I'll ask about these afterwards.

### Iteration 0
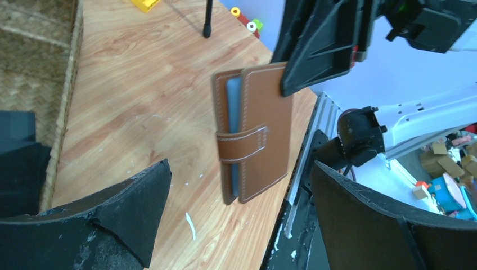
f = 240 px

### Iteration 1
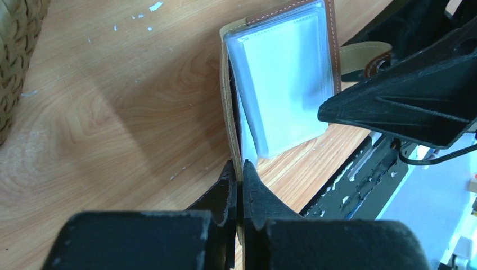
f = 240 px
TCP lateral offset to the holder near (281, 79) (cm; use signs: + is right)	+2.5
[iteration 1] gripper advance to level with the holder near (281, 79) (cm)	4.3
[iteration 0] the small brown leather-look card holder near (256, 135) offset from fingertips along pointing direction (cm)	3.1
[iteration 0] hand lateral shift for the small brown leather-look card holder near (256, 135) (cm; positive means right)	+1.1
